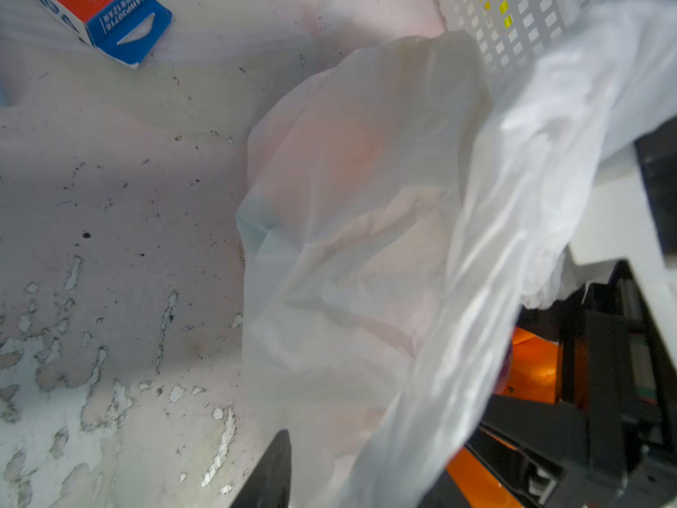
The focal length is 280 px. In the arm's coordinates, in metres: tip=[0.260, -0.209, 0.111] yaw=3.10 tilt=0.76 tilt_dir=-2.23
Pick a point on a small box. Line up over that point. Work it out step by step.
Small box: at (104, 22)
Spot straight below the gripper: (270, 373)
Gap right in the image ≈ -0.096 m
Gap up in the image ≈ 0.180 m
Image right, in the arm's axes = (cos(yaw), sin(yaw)) = (cos(3.10), sin(3.10)) = (-0.999, 0.042)
Image up, in the arm's axes = (-sin(yaw), cos(yaw)) = (-0.042, -0.999)
Move = gap right * image right + gap up * image up = -0.096 * (-0.999, 0.042) + 0.180 * (-0.042, -0.999) = (0.088, -0.184) m
New position = tip + move = (0.260, -0.209) + (0.088, -0.184) = (0.348, -0.393) m
Length of the move = sqrt(0.088^2 + (-0.184)^2) = 0.204 m
Lined up to begin with (within 0.02 m)? 0.204 >= 0.02, so no
